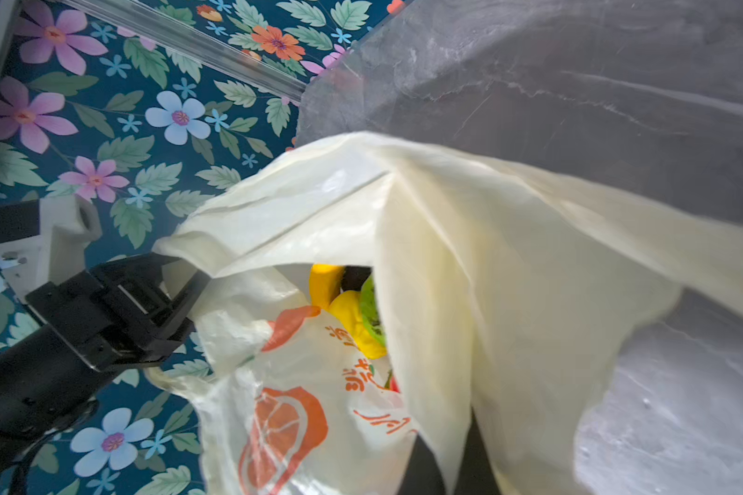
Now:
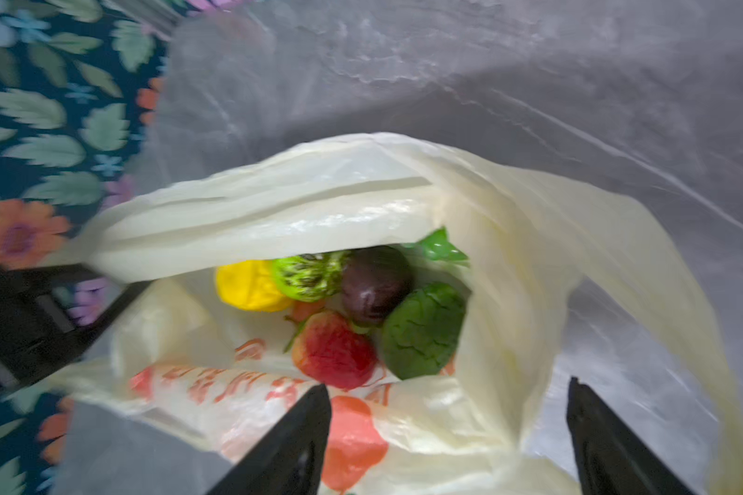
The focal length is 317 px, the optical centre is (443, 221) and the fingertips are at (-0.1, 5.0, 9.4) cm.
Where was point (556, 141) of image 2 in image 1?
[650, 115]
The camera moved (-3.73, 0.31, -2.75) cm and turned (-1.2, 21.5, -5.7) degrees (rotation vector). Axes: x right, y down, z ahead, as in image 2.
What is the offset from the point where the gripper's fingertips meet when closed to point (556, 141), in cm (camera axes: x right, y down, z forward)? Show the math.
Match in image 1: (650, 115)
Lens distortion: small
Corrected for the turn = (650, 115) rotated by (1.2, -21.5, 5.7) degrees = (517, 137)
Parallax in x = 517 - 556 = -39 px
Pixels from centre = 517 - 443 = 74 px
Depth = (focal length × move right - pixels from centre × move ahead) / parallax = (317 × (-3.73) - 74 × (-2.75)) / (-39) = (-1182.41 - (-203.5)) / (-39) = -978.91 / (-39) = 25.1 cm
Right of the camera ≈ 8.8 cm
Down from the camera ≈ -5.9 cm
From the fingertips = (right, down, depth) - fingertips = (8.8, -5.9, 25.1) - (-0.1, 5.0, 9.4) = (8.9, -10.9, 15.7) cm
If I closed now, would that point be between the fingertips? no
